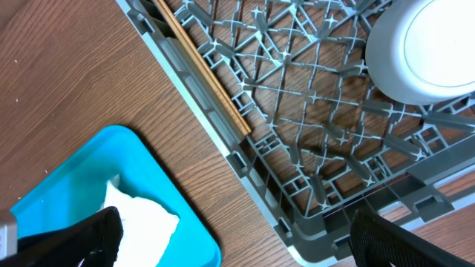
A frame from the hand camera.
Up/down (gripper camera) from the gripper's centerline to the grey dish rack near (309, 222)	Down.
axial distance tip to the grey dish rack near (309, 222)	18 centimeters.
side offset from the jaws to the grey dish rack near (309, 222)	Right by 10 centimeters.
